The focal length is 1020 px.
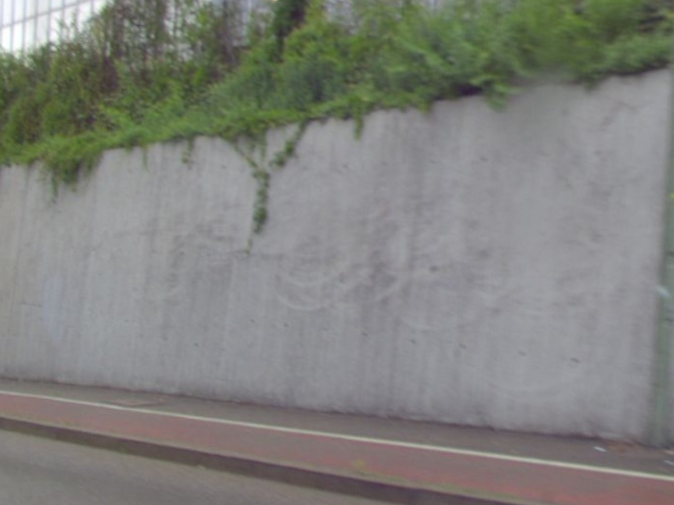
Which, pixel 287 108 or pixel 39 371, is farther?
pixel 39 371

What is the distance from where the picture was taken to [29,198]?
62.7 ft

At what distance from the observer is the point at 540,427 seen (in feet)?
31.9

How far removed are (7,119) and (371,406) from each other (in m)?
14.2

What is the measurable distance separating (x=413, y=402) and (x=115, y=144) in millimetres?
8485

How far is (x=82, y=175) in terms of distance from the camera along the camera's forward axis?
17.6 meters

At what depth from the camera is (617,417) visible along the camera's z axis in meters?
9.10

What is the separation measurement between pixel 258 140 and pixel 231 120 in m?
0.65

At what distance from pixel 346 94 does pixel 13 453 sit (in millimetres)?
6164

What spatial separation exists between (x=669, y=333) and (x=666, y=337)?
43 centimetres

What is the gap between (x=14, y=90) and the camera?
2296 centimetres

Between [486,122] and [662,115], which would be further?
[486,122]

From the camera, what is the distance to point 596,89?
32.0 ft

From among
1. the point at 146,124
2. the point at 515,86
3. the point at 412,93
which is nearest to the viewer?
the point at 515,86

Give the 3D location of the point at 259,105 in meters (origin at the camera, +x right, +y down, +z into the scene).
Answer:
(-1.08, -2.06, 15.06)

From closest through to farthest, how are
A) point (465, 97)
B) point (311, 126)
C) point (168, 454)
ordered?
point (465, 97), point (311, 126), point (168, 454)

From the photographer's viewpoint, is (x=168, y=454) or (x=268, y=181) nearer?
(x=268, y=181)

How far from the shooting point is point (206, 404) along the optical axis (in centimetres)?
1407

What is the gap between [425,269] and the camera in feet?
37.0

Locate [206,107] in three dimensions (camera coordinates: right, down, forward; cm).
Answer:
(-210, -231, 1730)

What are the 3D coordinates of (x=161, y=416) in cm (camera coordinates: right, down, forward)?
(-213, 198, 1290)

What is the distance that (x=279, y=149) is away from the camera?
13.6 m

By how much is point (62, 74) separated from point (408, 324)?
12.5 meters
